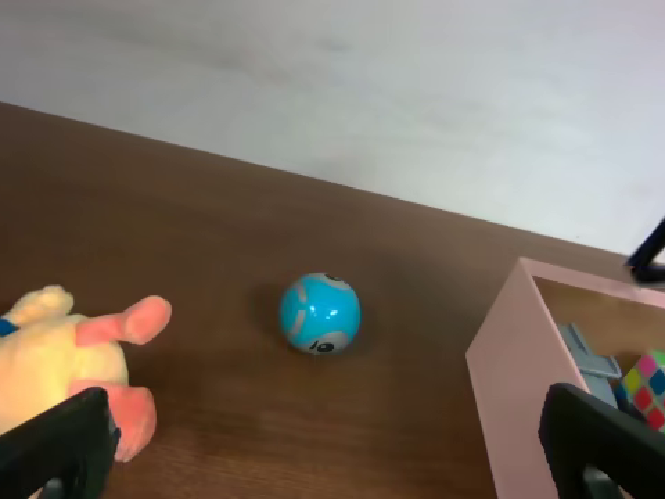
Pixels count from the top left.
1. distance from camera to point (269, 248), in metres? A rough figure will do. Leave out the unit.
0.45
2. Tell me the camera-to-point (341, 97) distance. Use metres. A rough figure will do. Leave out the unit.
0.57
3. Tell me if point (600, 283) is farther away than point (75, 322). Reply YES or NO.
YES
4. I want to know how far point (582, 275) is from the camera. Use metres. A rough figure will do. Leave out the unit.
0.33
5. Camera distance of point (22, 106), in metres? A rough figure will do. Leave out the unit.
0.59
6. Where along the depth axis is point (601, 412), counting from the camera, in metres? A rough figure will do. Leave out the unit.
0.08
